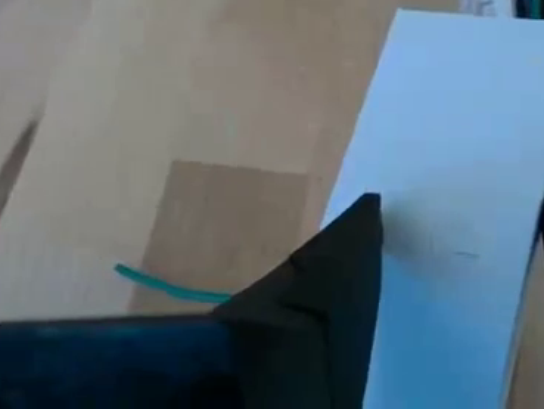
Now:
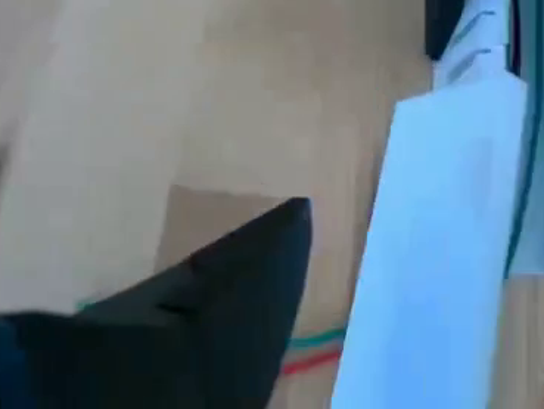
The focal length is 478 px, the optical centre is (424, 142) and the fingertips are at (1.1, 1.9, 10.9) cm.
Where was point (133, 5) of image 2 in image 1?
out of view
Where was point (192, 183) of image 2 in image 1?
[194, 158]
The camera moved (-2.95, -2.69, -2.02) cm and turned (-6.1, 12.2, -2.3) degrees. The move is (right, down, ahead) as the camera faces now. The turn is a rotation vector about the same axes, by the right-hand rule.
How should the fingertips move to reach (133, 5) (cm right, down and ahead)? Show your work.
Match in image 1: out of view, so can't triangulate
Estimated depth ≈ 16.1 cm
Right of the camera = (x - centre x) × depth / focal length = (133 - 424) × 16.1 / 478 = -9.8 cm
Down from the camera = (y - centre y) × depth / focal length = (5 - 142) × 16.1 / 478 = -4.6 cm
From the fingertips = (right, down, depth) - fingertips = (-9.8, -4.6, 16.1) - (1.1, 1.9, 10.9) = (-10.9, -6.5, 5.2) cm
Would closing now pinch that exact spot? no
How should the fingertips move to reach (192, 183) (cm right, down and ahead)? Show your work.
Match in image 1: (194, 158)
Lens distortion: small
Corrected for the turn = (194, 158) rotated by (6.1, -12.2, 2.3) degrees = (51, 93)
Disparity in x = 51 - 192 = -141 px
Pixels from centre = 51 - 424 = -373 px
Depth = (focal length × move right - pixels from centre × move ahead) / disparity = (478 × (-2.95) - (-373) × (-2.02)) / (-141) = (-1410.1 - 753.46) / (-141) = -2163.56 / (-141) = 15.3 cm
Right of the camera = (x - centre x) × depth / focal length = (192 - 424) × 15.3 / 478 = -7.4 cm
Down from the camera = (y - centre y) × depth / focal length = (183 - 142) × 15.3 / 478 = 1.3 cm
From the fingertips = (right, down, depth) - fingertips = (-7.4, 1.3, 15.3) - (1.1, 1.9, 10.9) = (-8.5, -0.6, 4.4) cm
Would closing now pinch that exact spot? no
